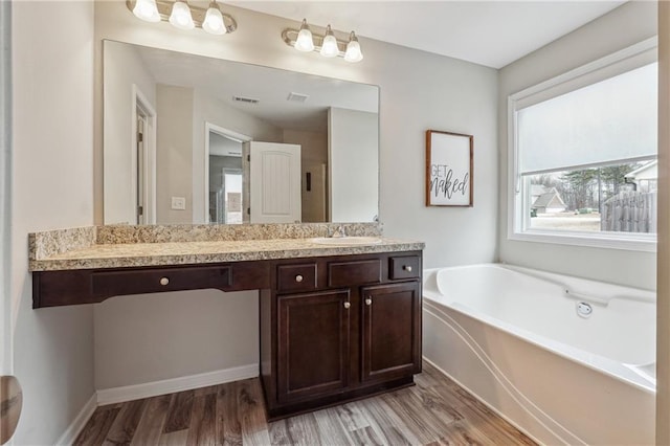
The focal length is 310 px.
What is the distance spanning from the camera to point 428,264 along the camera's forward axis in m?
2.58

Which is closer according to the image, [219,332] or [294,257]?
[294,257]

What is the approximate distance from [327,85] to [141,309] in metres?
1.85

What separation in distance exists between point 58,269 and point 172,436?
94cm

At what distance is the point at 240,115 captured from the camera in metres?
2.00

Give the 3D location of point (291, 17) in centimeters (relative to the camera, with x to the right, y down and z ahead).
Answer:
(-29, -136, 206)

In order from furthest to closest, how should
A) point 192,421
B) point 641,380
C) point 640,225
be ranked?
1. point 640,225
2. point 192,421
3. point 641,380

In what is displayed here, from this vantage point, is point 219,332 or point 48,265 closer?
point 48,265

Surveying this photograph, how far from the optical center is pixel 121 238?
5.68 ft

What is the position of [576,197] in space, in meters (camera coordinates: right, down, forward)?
(1.82, -0.19, 2.34)

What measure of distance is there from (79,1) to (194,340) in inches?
73.8

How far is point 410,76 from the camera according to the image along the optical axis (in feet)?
8.02

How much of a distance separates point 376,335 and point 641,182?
1917mm

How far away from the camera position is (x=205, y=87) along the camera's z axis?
190cm

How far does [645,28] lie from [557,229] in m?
1.37

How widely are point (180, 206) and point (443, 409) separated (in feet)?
6.17

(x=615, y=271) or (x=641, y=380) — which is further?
(x=615, y=271)

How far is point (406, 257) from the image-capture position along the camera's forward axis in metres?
1.81

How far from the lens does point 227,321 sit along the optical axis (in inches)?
77.6

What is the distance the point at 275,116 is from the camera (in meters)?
2.09

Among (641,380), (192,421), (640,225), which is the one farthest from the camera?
(640,225)

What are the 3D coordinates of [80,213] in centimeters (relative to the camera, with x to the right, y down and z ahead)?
(-126, -5, 153)

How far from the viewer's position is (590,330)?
79.4 inches
